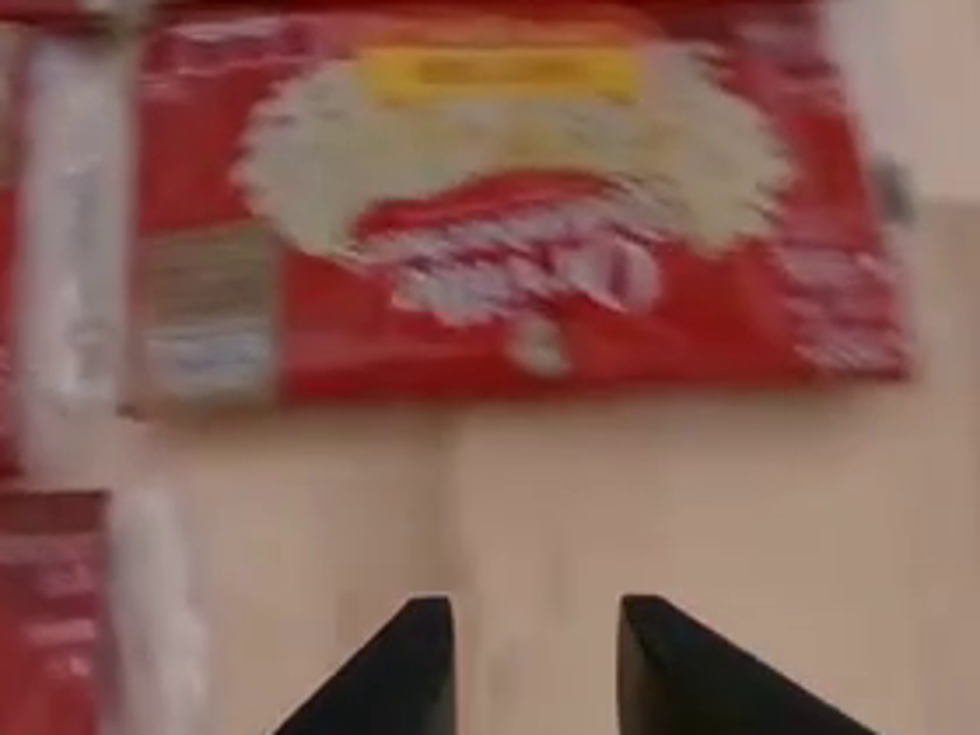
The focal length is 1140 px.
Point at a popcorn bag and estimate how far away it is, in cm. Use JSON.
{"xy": [537, 204], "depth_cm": 24.2}
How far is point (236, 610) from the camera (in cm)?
21.9
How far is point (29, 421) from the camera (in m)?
0.226
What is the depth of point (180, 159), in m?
0.244
